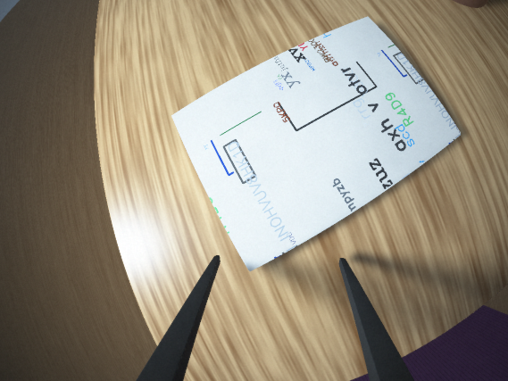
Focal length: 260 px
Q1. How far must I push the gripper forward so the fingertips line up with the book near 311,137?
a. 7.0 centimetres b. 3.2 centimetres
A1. b.

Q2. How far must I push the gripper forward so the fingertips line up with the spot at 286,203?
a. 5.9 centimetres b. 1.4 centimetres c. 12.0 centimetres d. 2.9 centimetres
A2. b.

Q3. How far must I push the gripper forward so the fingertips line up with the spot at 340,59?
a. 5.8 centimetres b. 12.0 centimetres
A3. a.

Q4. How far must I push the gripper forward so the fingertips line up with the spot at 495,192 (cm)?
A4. 1.8 centimetres

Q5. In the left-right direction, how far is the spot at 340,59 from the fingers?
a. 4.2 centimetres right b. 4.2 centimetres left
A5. a.

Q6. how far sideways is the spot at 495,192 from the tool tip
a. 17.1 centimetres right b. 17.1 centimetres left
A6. a.

